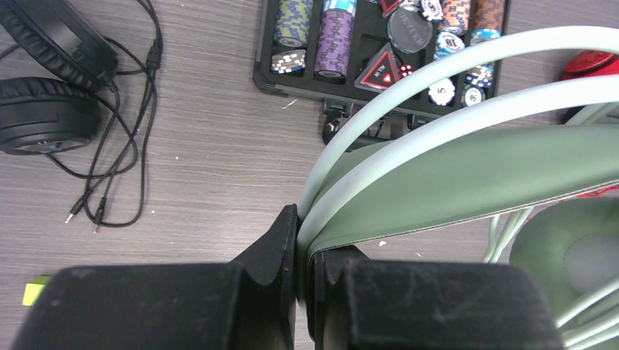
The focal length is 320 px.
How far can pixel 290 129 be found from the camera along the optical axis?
0.425 metres

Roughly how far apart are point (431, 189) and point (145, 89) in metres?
0.375

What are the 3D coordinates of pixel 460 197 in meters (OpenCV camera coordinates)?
(0.042, 0.006, 0.088)

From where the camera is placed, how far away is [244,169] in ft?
1.360

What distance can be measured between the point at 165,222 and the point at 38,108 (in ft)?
0.584

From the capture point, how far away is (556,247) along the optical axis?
175 millimetres

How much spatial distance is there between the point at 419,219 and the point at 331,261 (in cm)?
2.9

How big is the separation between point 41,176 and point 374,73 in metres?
0.414

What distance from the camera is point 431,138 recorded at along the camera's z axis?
0.266 ft

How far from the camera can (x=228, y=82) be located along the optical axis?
402 millimetres

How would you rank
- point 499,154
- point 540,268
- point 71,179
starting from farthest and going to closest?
point 71,179 → point 540,268 → point 499,154

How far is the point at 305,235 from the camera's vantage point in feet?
0.321

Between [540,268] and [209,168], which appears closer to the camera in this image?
[540,268]

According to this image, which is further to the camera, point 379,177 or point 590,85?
point 379,177

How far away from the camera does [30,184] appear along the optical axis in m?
0.359

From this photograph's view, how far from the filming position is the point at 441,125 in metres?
0.079

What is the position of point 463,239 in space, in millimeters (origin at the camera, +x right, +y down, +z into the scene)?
(247, 100, 502)
